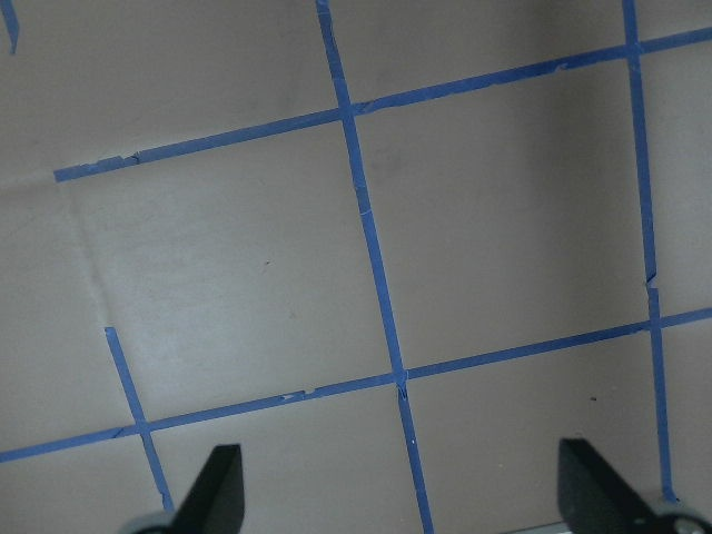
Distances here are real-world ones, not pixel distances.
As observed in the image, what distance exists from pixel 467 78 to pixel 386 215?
5.07 inches

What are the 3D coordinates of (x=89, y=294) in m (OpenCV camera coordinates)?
(-0.237, 0.024, 0.455)

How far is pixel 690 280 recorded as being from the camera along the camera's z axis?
18.21 inches

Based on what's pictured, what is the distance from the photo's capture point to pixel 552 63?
0.42 metres

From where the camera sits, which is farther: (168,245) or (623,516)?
(168,245)

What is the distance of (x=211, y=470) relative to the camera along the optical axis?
12.9 centimetres

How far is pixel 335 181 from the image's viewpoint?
0.44 m

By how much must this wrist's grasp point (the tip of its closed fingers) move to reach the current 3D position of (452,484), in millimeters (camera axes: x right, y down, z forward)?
(80, 155, 346)

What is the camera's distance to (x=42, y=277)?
1.481 ft

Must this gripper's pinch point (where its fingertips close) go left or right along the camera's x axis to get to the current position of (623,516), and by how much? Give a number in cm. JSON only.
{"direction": "right", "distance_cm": 4.4}

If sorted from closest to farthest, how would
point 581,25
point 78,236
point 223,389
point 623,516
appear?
point 623,516 → point 581,25 → point 78,236 → point 223,389

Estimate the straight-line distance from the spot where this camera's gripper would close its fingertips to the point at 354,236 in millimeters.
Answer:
301

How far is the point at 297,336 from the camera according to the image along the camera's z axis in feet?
1.54

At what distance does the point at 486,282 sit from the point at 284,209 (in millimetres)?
189

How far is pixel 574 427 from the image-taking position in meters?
0.49

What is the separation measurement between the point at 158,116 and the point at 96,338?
0.20 m

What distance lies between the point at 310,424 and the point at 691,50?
1.504 feet

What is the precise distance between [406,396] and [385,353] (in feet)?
0.16

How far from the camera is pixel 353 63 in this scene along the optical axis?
417 mm

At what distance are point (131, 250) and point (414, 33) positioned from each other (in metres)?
0.30

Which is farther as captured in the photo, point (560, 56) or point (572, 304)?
point (572, 304)

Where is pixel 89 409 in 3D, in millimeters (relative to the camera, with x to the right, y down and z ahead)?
(-250, 133, 480)

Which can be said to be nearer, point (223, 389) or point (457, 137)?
point (457, 137)

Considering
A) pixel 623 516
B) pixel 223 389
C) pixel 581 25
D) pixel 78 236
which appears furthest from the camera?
pixel 223 389

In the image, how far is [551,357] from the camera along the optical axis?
477 millimetres

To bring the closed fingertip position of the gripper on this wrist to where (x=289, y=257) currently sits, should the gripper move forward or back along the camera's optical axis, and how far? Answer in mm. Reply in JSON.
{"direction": "forward", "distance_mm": 292}

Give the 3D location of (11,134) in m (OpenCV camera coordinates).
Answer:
(-0.286, -0.110, 0.424)
